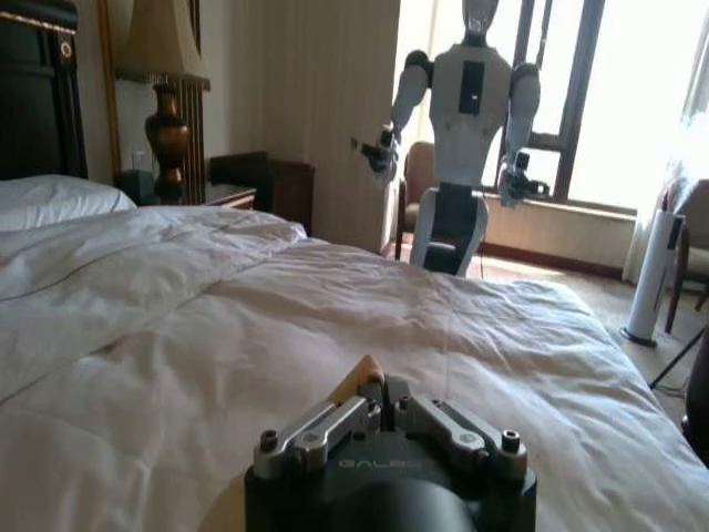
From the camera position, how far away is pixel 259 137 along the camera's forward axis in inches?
125.85

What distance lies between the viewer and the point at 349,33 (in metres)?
2.991

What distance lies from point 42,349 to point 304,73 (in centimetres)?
288.1

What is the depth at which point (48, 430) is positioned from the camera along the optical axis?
48.3 centimetres

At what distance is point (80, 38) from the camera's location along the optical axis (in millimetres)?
1600

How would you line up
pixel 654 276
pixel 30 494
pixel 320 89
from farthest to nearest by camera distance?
pixel 320 89
pixel 654 276
pixel 30 494

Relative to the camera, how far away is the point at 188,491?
444 millimetres

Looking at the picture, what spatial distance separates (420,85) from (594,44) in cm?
317.3

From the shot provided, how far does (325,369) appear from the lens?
2.218ft

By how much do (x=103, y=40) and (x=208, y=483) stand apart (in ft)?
6.290

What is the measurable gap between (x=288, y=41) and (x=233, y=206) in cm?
165.8

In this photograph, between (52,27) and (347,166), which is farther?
(347,166)

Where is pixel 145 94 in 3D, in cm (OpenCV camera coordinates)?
(-117.2, -73.6, 195.8)

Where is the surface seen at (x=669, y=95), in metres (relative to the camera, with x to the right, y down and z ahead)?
(2.985, -1.280, 3.440)

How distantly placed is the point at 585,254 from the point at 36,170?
435.7 centimetres

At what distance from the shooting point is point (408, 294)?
41.58 inches

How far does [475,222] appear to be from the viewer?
146.8cm

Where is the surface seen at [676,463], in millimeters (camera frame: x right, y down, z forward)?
(491, 221, 555)

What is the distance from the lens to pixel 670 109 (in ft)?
11.331

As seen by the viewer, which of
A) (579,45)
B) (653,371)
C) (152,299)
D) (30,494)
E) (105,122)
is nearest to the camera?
(30,494)

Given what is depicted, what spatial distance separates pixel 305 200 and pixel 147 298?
2.376 meters

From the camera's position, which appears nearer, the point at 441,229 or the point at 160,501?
the point at 160,501
